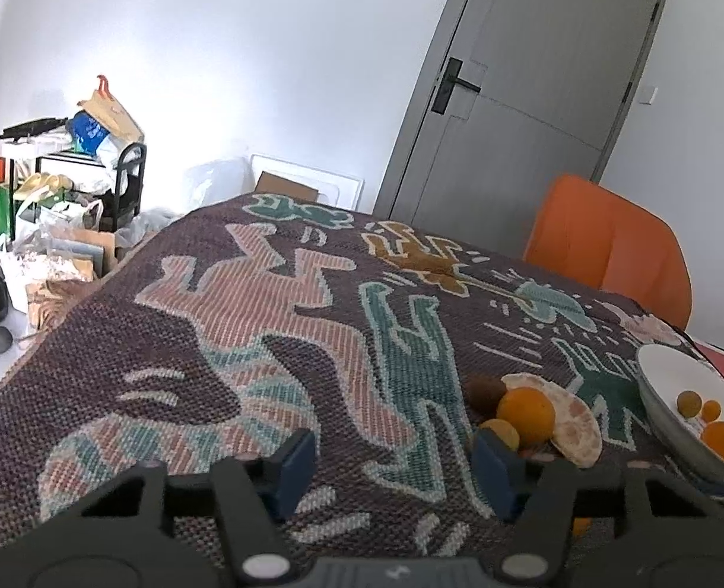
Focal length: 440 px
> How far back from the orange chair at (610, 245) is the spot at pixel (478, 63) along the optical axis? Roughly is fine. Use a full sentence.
The distance from the camera to the spot at pixel (478, 63) exceeds that to the orange chair at (610, 245) by 0.7 m.
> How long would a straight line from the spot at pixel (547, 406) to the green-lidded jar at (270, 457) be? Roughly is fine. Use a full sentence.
This image doesn't seem to have a green-lidded jar in it.
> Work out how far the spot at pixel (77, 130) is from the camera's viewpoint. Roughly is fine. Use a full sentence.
The camera is separated from the spot at pixel (77, 130) by 1.4 m.
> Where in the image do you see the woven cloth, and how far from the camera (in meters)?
(260, 317), 0.3 m
